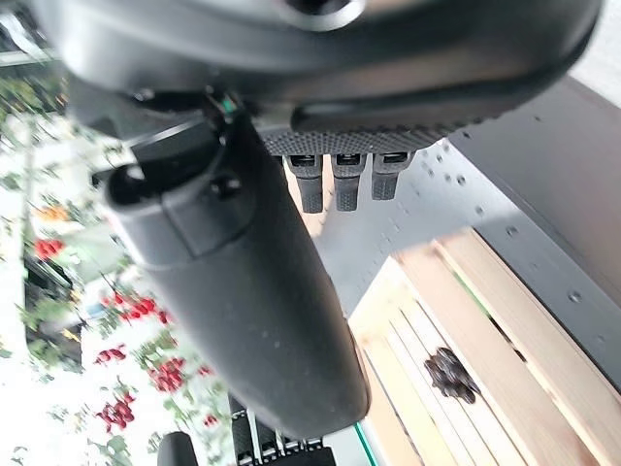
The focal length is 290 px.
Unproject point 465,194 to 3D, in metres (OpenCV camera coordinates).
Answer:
(0.196, -0.059, 0.365)

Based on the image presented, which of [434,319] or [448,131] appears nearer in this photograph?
[448,131]

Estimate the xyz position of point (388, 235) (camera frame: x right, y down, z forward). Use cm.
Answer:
(14.2, -1.1, 51.9)

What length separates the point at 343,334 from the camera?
0.295 feet

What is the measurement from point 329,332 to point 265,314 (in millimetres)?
24

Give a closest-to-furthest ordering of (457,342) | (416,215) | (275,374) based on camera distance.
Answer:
1. (275,374)
2. (457,342)
3. (416,215)

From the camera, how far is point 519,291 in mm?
337

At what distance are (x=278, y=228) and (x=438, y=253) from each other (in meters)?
0.35

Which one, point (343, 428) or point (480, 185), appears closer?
point (343, 428)

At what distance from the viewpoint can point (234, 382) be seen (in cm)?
7.6

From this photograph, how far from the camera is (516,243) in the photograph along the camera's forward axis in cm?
32.4

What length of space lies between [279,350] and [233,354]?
0.01m

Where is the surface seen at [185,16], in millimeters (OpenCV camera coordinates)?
(-17, -32, 41)

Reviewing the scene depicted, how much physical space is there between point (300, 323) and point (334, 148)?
54 millimetres

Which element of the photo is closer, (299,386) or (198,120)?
(198,120)

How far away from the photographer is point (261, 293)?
0.07 meters

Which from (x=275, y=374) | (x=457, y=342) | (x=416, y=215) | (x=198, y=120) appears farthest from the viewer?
(x=416, y=215)

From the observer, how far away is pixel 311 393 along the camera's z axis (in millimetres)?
85

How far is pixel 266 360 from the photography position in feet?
0.24

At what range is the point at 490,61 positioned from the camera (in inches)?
1.85

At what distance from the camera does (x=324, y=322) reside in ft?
0.26

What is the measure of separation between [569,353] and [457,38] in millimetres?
396
